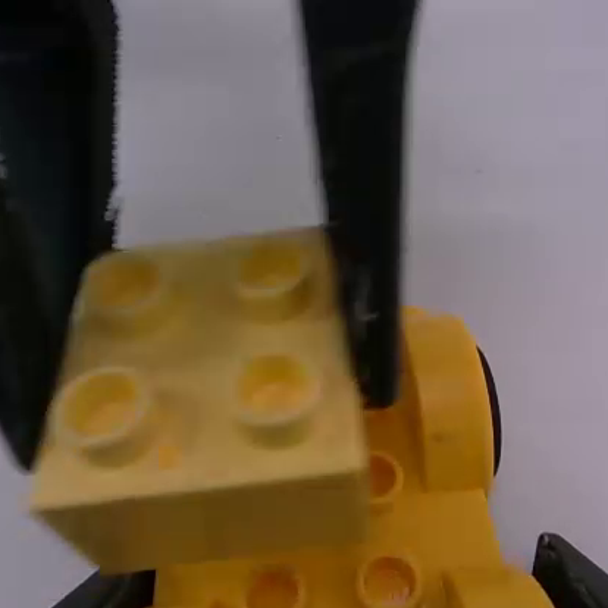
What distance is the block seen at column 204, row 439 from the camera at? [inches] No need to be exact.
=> It's about 2 inches away.
